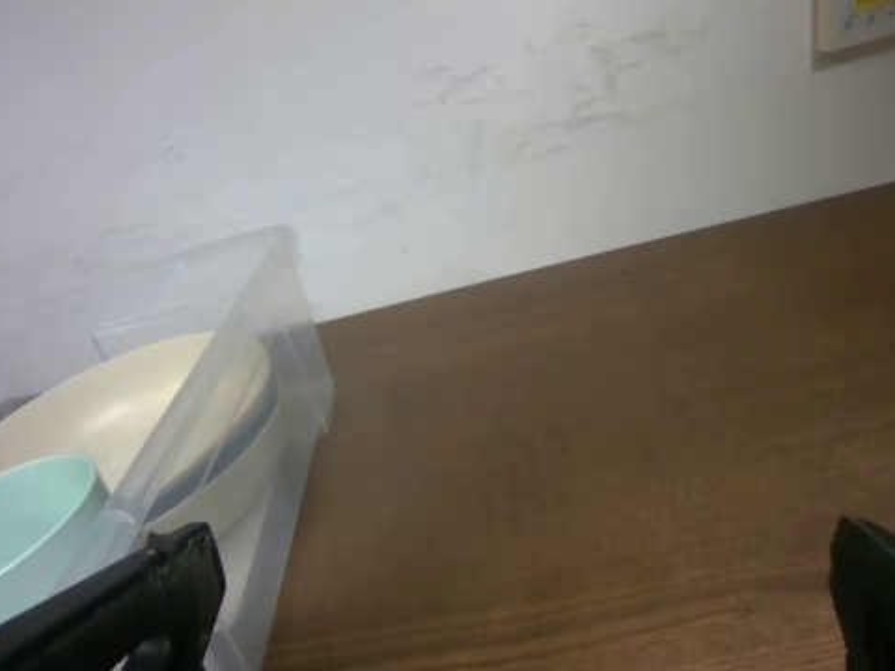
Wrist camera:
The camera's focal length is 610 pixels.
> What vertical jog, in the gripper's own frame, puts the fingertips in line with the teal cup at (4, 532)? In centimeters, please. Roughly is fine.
down: 10
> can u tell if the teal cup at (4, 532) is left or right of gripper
left
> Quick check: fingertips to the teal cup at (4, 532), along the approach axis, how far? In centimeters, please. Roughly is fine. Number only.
11
